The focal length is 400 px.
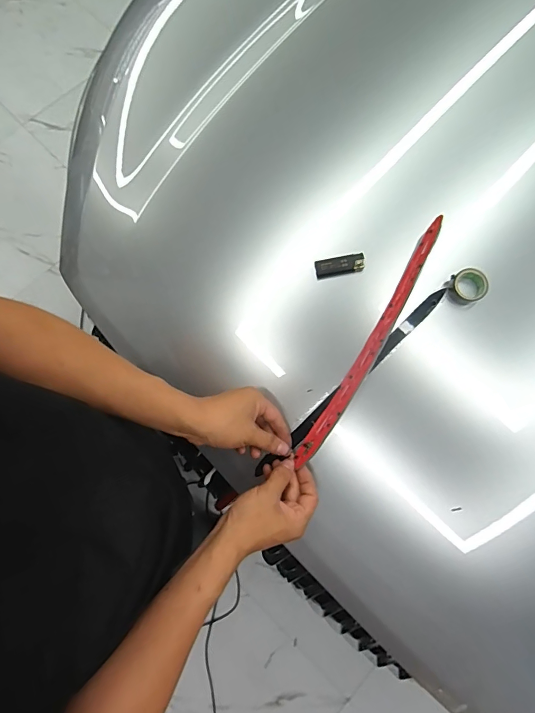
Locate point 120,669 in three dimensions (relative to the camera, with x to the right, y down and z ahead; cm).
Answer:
(-13.9, 29.6, 37.7)

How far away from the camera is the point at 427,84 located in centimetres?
162.2

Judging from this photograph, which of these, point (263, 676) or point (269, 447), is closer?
point (269, 447)

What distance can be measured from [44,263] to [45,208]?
23.4 cm

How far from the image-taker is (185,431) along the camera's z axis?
464mm

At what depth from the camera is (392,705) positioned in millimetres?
1304

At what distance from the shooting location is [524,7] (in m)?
1.660

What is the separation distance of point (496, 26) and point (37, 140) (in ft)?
6.393

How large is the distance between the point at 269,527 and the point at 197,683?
49.53 inches

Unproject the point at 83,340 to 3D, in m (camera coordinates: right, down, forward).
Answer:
(-0.191, -0.016, 0.415)

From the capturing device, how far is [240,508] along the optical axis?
0.467m

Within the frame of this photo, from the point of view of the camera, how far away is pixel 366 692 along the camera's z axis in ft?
4.322

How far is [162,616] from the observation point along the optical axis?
0.409 m

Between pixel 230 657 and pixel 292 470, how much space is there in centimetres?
119.6

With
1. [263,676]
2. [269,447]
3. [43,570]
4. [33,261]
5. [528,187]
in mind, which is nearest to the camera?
[43,570]

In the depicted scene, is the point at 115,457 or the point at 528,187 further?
the point at 528,187

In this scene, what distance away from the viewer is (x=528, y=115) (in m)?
1.910

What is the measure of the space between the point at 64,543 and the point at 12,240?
5.493 ft

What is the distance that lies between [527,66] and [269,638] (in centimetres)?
269.8

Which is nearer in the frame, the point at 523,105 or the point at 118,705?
the point at 118,705

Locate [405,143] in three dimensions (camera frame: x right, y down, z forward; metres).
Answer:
(0.594, -0.920, 1.726)

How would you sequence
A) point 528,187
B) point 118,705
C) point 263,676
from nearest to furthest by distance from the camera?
point 118,705 < point 263,676 < point 528,187

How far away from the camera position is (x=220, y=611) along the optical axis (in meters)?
1.347
